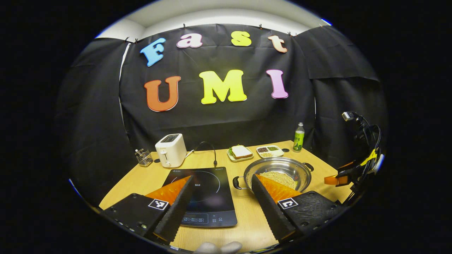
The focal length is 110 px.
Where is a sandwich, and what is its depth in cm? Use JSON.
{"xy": [241, 152], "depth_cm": 63.3}
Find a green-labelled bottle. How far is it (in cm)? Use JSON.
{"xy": [298, 137], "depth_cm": 54.6}
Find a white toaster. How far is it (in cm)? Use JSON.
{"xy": [171, 150], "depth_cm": 51.9}
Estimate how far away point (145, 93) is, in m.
0.674
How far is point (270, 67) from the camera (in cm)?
75.6
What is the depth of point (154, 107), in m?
0.719
